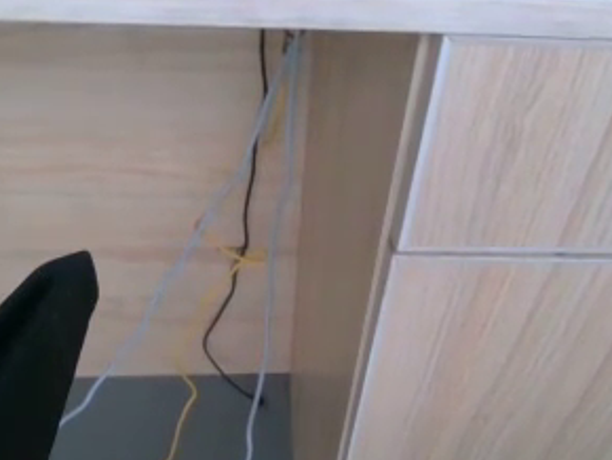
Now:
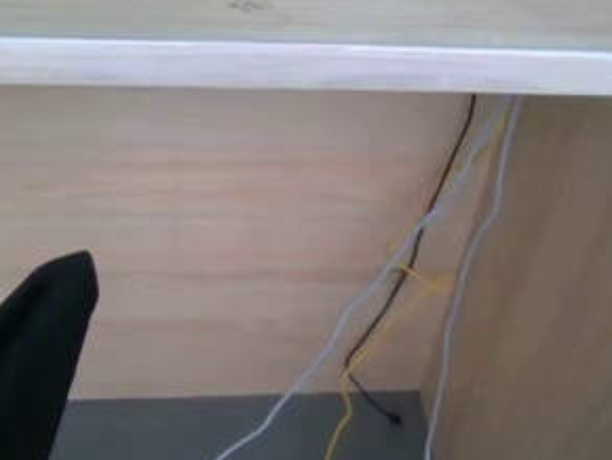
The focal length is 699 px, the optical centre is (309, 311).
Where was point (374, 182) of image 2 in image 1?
[185, 158]
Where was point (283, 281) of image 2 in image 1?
[120, 259]
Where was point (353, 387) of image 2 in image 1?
[209, 369]
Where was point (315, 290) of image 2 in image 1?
[155, 268]
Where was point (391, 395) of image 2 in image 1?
[259, 378]
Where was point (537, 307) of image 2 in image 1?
[312, 280]
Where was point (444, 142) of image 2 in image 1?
[245, 117]
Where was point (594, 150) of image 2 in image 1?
[323, 117]
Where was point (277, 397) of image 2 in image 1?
[143, 378]
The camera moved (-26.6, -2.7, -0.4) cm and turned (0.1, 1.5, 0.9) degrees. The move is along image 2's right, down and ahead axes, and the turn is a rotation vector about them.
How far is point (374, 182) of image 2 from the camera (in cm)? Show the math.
Match in image 1: (185, 158)
Lens distortion: small
Corrected for the turn = (185, 158) rotated by (-0.1, -1.5, -0.9) degrees = (164, 161)
Disparity in x = 164 - 374 = -210 px
Pixels from centre = 164 - 309 = -145 px
Depth = (focal length * move right - pixels from centre * move ahead) / disparity = (699 * (-26.6) - (-145) * (-0.4)) / (-210) = (-18593.4 - 58) / (-210) = -18651.4 / (-210) = 88.8 cm
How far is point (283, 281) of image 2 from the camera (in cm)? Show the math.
Match in image 1: (120, 259)
Lens distortion: small
Corrected for the turn = (120, 259) rotated by (-0.1, -1.5, -0.9) degrees = (99, 263)
Disparity in x = 99 - 283 = -184 px
Pixels from centre = 99 - 309 = -210 px
Depth = (focal length * move right - pixels from centre * move ahead) / disparity = (699 * (-26.6) - (-210) * (-0.4)) / (-184) = (-18593.4 - 84) / (-184) = -18677.4 / (-184) = 101.5 cm
